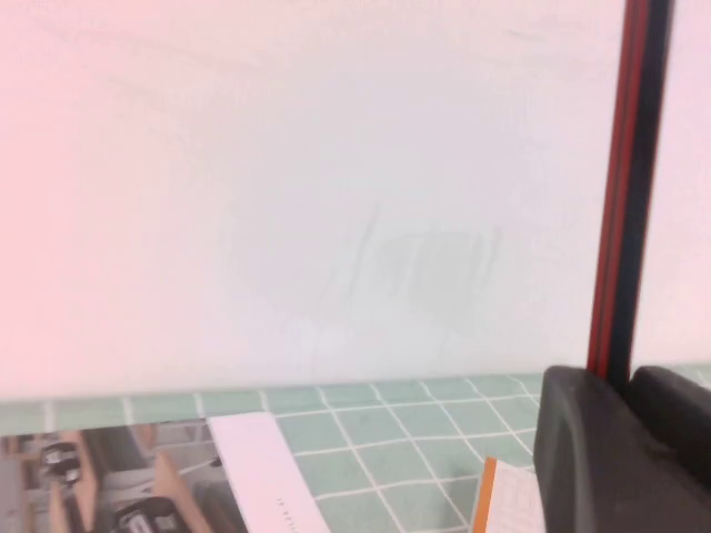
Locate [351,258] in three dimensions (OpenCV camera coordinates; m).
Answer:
(0.002, -0.013, 0.491)

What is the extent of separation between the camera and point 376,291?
1.687 feet

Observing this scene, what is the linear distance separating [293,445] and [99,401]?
0.443 ft

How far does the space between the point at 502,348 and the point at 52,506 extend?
1.243 feet

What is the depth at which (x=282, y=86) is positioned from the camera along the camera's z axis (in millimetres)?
413

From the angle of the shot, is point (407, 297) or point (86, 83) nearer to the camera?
point (86, 83)

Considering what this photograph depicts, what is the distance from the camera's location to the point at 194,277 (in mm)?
447

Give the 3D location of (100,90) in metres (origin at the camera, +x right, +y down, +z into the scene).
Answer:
(-0.137, -0.102, 0.375)

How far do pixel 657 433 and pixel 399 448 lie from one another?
0.405m

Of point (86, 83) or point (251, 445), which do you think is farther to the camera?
point (251, 445)

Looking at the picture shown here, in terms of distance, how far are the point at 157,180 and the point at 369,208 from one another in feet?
0.485

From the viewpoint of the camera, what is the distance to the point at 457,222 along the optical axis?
51.3 centimetres

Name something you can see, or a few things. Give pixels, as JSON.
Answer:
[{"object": "pen", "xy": [627, 189]}]

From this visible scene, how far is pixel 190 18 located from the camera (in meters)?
0.377

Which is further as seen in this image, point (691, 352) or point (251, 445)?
point (691, 352)

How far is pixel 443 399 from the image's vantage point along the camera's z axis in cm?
55.8

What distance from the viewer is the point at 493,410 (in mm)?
557

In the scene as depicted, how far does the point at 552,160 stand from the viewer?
1.703ft
